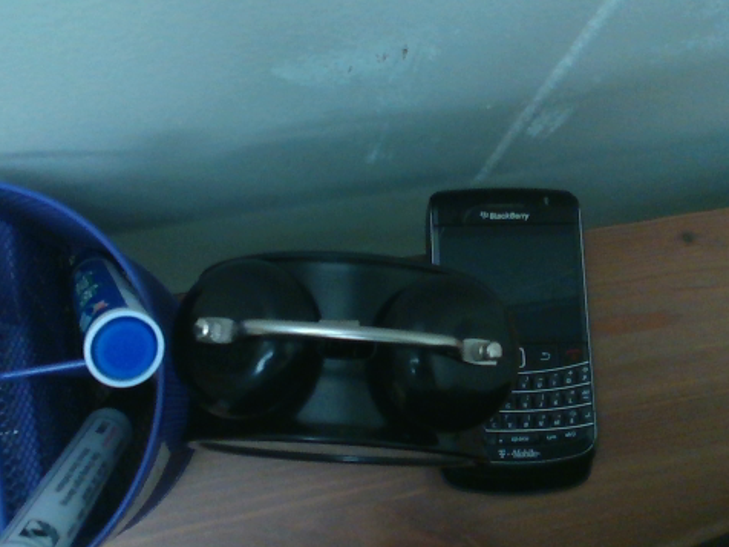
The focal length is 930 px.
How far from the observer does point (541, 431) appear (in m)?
0.380

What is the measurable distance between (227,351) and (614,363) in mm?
202

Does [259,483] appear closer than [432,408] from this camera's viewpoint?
No

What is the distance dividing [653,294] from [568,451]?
8.0 cm

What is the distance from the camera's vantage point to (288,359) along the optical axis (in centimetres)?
25.9

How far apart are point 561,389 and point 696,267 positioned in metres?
0.087

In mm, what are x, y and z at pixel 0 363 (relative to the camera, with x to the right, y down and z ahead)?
(-114, 28, 291)

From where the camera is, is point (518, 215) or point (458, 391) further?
point (518, 215)

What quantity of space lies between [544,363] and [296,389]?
14.8cm

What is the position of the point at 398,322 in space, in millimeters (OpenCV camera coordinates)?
(10, 14, 266)

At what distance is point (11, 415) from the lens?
0.293 metres

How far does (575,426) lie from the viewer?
381mm

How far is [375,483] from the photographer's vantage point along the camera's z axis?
372 mm

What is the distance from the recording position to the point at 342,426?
0.889 feet

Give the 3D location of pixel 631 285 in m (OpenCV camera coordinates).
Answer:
(0.115, 0.005, 0.407)

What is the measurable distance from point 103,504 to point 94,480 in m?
0.014

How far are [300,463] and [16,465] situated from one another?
0.116m

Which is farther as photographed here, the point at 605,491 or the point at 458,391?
the point at 605,491

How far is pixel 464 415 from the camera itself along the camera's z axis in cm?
26.9

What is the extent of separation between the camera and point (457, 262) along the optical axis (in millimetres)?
388

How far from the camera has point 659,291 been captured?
40.8cm
